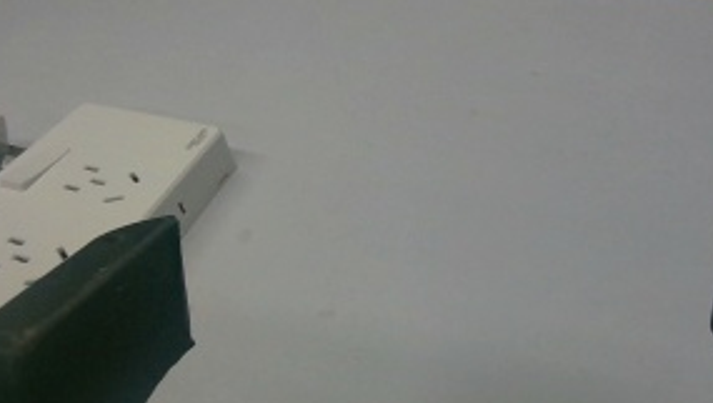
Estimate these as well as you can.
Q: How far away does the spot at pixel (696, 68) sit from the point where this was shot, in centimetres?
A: 30.4
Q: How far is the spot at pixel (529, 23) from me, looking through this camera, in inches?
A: 14.0
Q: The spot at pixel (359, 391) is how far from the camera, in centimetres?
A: 19.3
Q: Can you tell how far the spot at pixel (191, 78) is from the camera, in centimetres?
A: 34.5
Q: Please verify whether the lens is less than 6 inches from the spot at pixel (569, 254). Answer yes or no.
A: No
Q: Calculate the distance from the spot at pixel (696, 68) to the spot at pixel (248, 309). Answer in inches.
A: 11.2
